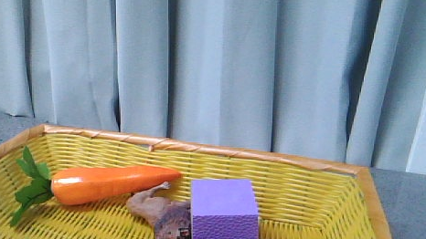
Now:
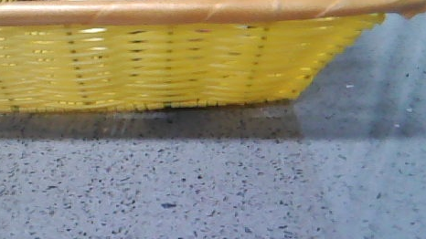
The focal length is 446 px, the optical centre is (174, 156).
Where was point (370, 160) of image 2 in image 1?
out of view
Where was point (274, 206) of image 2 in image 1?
out of view
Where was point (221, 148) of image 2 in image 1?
out of view
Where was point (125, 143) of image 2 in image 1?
out of view
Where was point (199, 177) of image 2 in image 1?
out of view
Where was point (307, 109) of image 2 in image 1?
out of view
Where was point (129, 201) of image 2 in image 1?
out of view
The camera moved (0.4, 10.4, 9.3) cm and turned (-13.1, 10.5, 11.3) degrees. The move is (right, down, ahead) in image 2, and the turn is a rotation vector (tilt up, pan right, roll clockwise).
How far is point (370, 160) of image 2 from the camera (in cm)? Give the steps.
In image 1: out of view, so can't triangulate
Depth ~ 21.2 cm
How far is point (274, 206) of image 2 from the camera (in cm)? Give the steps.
In image 1: out of view, so can't triangulate
Depth ~ 19.1 cm
